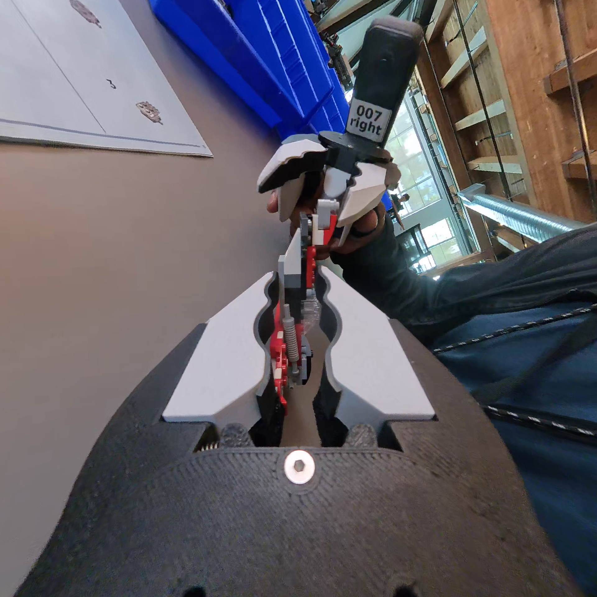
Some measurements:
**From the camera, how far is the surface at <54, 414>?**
8.4 centimeters or so.

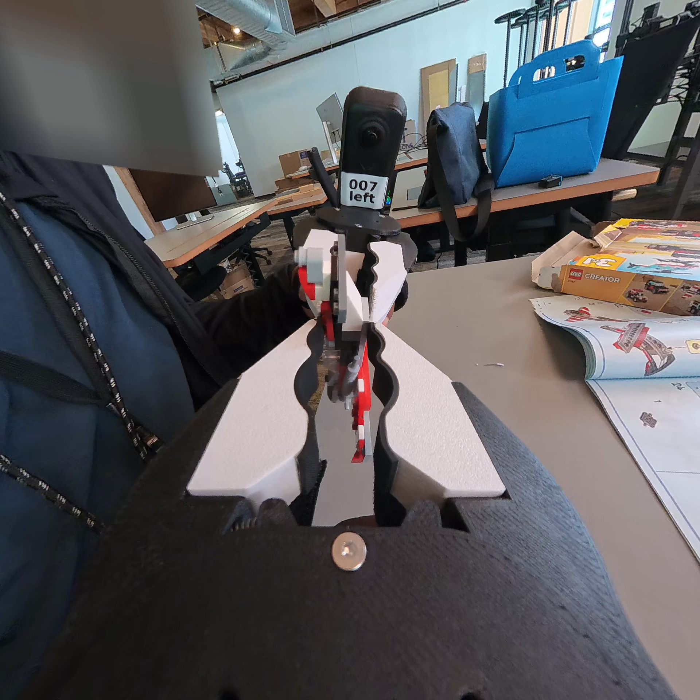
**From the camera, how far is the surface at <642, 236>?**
42.1 centimeters or so.

